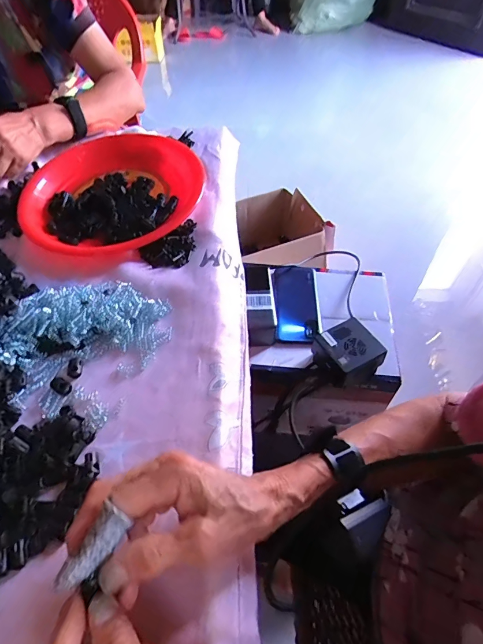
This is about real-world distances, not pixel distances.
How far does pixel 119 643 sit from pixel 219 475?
102 mm

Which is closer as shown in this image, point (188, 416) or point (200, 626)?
point (200, 626)

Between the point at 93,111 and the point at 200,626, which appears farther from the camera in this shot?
the point at 93,111

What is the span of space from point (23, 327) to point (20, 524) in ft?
0.647

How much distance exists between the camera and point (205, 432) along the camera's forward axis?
34.9 centimetres

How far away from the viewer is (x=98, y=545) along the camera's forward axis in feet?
0.739

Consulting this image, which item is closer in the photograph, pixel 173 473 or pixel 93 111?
pixel 173 473

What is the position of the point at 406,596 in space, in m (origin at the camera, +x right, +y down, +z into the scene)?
(0.144, 0.239, 0.331)

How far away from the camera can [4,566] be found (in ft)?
0.928

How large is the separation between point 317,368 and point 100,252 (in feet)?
1.122

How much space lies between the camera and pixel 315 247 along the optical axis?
41.12 inches

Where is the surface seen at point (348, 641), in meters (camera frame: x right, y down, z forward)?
(0.127, 0.381, 0.453)

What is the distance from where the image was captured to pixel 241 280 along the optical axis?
19.65 inches

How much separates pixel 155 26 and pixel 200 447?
104.14 inches

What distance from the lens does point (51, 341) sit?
15.88 inches

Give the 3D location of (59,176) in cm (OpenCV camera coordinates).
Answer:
(-27.8, -22.3, 58.1)

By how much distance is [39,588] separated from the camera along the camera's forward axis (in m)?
0.281

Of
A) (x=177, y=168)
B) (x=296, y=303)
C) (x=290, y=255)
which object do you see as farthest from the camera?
(x=290, y=255)

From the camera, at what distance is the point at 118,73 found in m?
0.719

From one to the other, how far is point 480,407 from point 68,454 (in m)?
0.358

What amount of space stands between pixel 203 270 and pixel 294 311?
0.722 ft

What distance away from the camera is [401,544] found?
1.197 ft

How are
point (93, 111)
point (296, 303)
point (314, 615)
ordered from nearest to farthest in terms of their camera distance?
point (314, 615) → point (296, 303) → point (93, 111)
